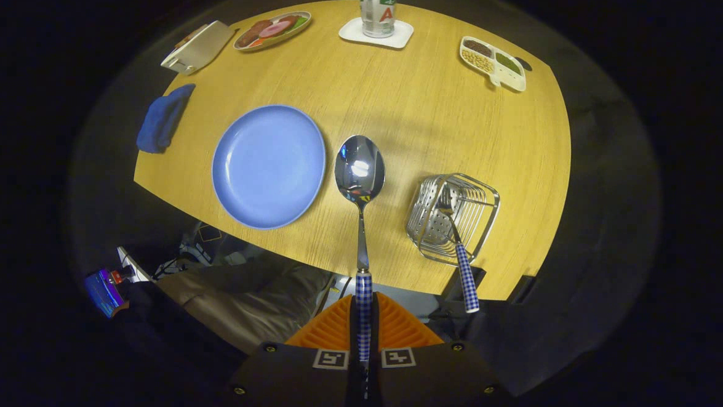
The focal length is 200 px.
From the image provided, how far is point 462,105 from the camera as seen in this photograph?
275 mm

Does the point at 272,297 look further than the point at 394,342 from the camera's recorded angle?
Yes

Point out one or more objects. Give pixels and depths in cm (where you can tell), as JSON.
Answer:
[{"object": "spoon", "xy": [360, 172]}, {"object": "table", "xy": [423, 129], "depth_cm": 28.4}]

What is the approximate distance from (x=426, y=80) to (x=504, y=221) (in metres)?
0.31

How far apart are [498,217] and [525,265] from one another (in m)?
0.15

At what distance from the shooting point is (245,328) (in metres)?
0.23

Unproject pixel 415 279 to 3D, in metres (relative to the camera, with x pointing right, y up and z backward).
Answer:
(0.091, -0.146, -0.307)

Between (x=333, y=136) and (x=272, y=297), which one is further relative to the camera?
(x=272, y=297)

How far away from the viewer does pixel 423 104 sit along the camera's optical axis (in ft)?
0.92

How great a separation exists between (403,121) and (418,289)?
0.32 meters

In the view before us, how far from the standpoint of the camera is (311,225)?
11.99 inches

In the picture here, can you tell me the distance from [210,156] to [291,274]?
1.382 ft

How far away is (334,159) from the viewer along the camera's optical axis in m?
0.29

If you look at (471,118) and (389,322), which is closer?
(389,322)

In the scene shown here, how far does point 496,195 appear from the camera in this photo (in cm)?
19.3

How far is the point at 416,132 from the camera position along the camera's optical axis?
0.934 feet

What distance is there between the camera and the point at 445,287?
0.31 metres

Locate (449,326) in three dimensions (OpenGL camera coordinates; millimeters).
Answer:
(572, -904, -980)
